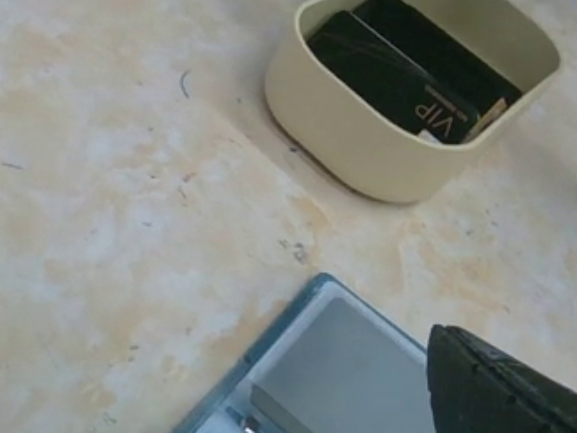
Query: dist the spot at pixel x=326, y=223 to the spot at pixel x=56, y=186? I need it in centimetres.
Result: They're about 11.7 cm apart.
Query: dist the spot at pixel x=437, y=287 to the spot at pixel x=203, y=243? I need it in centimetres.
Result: They're about 10.8 cm apart.
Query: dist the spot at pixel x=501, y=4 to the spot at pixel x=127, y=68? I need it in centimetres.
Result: They're about 23.7 cm apart.
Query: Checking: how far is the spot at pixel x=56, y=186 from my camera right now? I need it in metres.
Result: That's 0.281 m.
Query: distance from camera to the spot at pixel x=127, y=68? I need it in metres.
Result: 0.344 m.
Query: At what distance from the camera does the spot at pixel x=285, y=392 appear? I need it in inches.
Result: It's about 9.9 in away.
